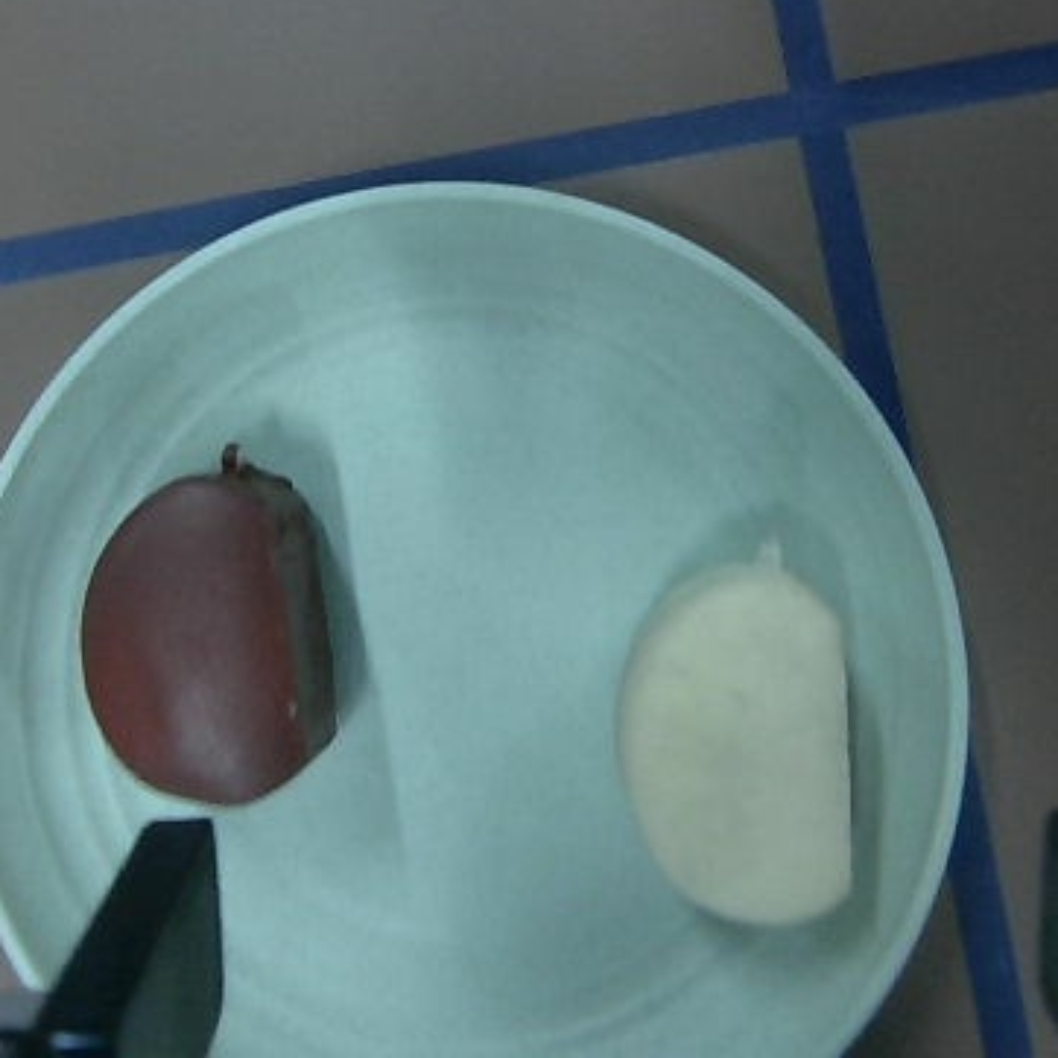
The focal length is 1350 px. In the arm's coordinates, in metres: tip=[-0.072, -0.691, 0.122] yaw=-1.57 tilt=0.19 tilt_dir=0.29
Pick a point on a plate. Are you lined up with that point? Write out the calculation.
Plate: pixel (539, 413)
Spot straight below the gripper: (610, 700)
Offset right in the image ≈ -0.014 m
Offset up in the image ≈ 0.056 m
Image right, in the arm's axes = (cos(yaw), sin(yaw)) = (cos(-1.57), sin(-1.57)) = (0.001, -1.000)
Image up, in the arm's axes = (-sin(yaw), cos(yaw)) = (1.000, 0.001)
Move = offset right · image right + offset up · image up = -0.014 · (0.001, -1.000) + 0.056 · (1.000, 0.001) = (0.056, 0.014) m
New position = tip + move = (-0.072, -0.691) + (0.056, 0.014) = (-0.016, -0.677) m
Distance to move = √(0.056² + 0.014²) = 0.058 m
Lined up (within 0.02 m)? 0.058 ≥ 0.02, so no
